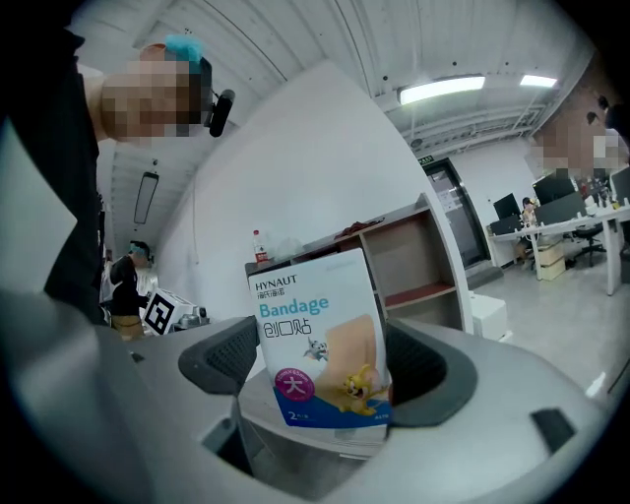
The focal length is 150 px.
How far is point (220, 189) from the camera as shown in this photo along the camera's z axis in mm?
1206

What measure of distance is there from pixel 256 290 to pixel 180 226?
2.632 metres

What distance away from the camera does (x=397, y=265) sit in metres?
0.577

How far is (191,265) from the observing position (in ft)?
4.836

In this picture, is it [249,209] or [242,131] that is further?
[242,131]

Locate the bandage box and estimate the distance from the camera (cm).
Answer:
(317,336), 8.6 cm

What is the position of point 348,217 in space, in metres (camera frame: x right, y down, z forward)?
(0.142, -0.150, 0.675)

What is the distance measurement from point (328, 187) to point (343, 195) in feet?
0.309

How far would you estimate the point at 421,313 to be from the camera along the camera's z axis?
20.51 inches

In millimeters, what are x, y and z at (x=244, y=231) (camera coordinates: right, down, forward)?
(-530, -126, 1000)

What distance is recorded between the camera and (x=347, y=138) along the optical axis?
0.683 metres

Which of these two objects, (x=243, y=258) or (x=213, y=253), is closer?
(x=243, y=258)

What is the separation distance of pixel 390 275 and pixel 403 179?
423mm

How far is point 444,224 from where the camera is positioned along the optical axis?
49.5cm

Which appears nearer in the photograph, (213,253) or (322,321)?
(322,321)

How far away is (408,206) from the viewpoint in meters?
0.562

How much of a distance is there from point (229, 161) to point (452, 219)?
385.0cm

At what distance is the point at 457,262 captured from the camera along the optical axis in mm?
466
